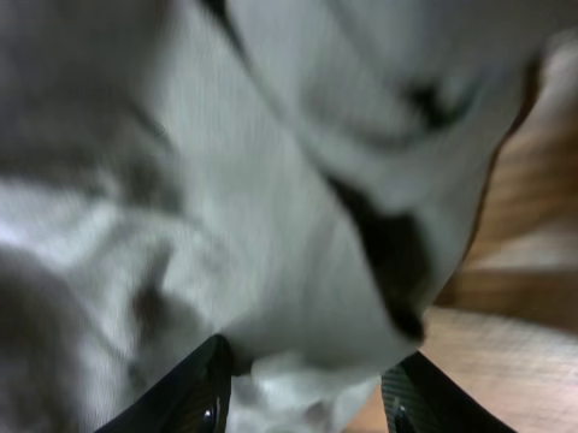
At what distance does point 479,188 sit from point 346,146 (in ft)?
0.098

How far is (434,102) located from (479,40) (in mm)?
13

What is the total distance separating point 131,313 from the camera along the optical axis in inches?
5.89

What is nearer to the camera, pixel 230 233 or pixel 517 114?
pixel 517 114

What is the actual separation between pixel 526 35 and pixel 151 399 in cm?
8.7

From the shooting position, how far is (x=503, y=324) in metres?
0.091

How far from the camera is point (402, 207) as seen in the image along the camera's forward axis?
0.295ft

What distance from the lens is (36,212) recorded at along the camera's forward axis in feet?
0.477

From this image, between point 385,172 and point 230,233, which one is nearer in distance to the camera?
point 385,172

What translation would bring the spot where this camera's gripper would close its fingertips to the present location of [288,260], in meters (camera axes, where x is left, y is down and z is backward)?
(0.004, -0.022, -0.014)

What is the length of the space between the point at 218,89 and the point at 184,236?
50 millimetres

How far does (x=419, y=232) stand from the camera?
0.301 feet

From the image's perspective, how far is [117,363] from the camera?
16.1 centimetres

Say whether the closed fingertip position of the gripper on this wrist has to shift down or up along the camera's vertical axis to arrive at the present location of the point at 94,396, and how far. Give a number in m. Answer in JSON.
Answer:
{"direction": "down", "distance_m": 0.042}

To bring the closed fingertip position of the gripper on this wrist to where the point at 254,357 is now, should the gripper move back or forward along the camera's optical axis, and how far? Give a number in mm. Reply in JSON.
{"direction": "forward", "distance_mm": 21}

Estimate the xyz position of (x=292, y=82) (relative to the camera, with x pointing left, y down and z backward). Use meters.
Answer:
(-0.001, -0.030, -0.086)

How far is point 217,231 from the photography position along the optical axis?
0.391 feet

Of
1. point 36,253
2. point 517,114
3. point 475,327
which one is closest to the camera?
point 517,114

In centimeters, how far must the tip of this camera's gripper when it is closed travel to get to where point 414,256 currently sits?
3.7

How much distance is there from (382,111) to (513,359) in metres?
0.069

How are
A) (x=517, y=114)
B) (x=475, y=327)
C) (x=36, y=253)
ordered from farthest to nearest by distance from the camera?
(x=36, y=253) > (x=475, y=327) > (x=517, y=114)

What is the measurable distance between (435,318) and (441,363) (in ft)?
0.052

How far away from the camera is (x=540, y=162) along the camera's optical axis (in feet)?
0.239

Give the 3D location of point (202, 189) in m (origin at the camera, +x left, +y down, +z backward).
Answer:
(0.025, -0.008, -0.115)

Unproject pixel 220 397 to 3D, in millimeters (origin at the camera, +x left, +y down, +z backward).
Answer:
(15, 41, -89)

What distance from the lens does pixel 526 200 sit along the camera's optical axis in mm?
77

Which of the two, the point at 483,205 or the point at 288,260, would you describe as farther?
the point at 288,260
